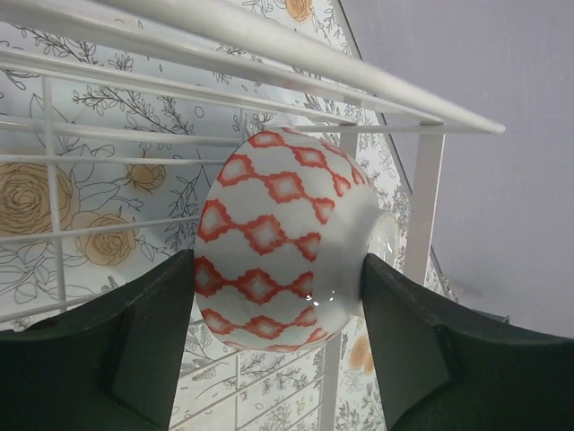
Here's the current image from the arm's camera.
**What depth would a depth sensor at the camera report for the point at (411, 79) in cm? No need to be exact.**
33 centimeters

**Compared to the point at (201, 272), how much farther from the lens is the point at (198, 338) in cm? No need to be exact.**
10 centimeters

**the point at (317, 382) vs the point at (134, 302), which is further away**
The point at (317, 382)

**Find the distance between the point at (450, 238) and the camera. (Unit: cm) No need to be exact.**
51 centimeters

